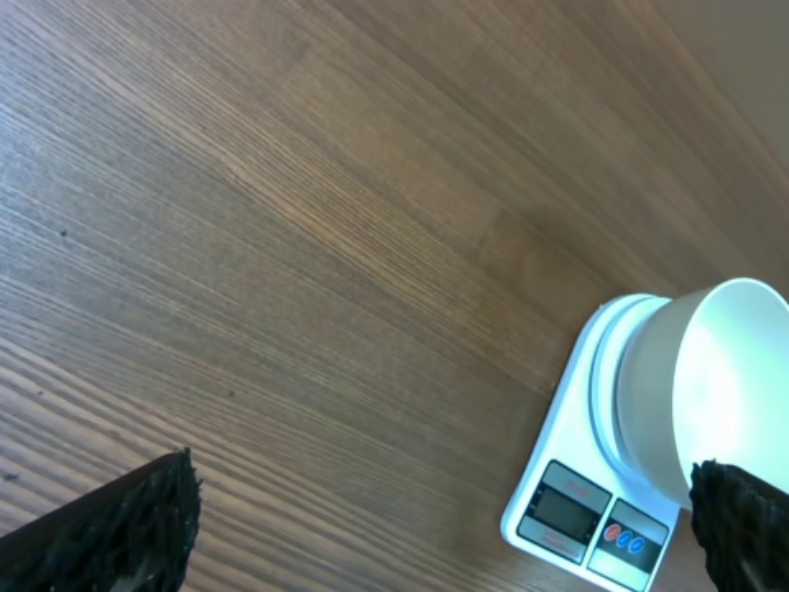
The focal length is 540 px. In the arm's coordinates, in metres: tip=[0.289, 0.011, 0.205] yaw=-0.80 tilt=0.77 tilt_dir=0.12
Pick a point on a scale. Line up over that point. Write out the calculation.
Scale: at (590, 518)
Where the gripper would land: (246, 406)
Error right in the picture ≈ 0.235 m
Error up in the picture ≈ -0.084 m
Picture right, in the arm's axes = (cos(yaw), sin(yaw)) = (cos(-0.80), sin(-0.80)) = (0.697, -0.717)
Picture up, in the arm's axes = (-sin(yaw), cos(yaw)) = (0.717, 0.697)
Move = error right * picture right + error up * picture up = 0.235 * (0.697, -0.717) + (-0.084) * (0.717, 0.697) = (0.104, -0.227) m
Goal = tip + move = (0.289, 0.011) + (0.104, -0.227) = (0.393, -0.216) m
Length of the move = sqrt(0.104^2 + (-0.227)^2) = 0.250 m
Already lined up (within 0.02 m)? 0.250 >= 0.02, so no
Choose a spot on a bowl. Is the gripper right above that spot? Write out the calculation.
Bowl: at (717, 392)
Where the gripper would land: (246, 406)
Error right in the picture ≈ 0.351 m
Error up in the picture ≈ 0.004 m
Picture right, in the arm's axes = (cos(yaw), sin(yaw)) = (cos(-0.80), sin(-0.80)) = (0.697, -0.717)
Picture up, in the arm's axes = (-sin(yaw), cos(yaw)) = (0.717, 0.697)
Move = error right * picture right + error up * picture up = 0.351 * (0.697, -0.717) + 0.004 * (0.717, 0.697) = (0.248, -0.249) m
Goal = tip + move = (0.289, 0.011) + (0.248, -0.249) = (0.537, -0.238) m
Length of the move = sqrt(0.248^2 + (-0.249)^2) = 0.351 m
Lined up (within 0.02 m)? 0.351 >= 0.02, so no
